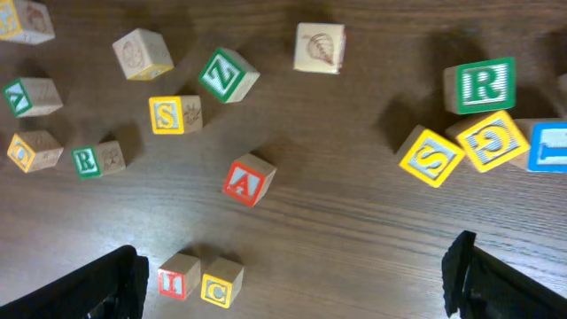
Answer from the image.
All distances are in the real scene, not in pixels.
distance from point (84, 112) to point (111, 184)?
about 81 millimetres

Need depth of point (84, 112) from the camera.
about 301 millimetres

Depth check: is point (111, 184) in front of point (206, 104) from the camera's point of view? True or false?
false

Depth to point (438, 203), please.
about 225 millimetres

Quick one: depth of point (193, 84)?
about 260 millimetres

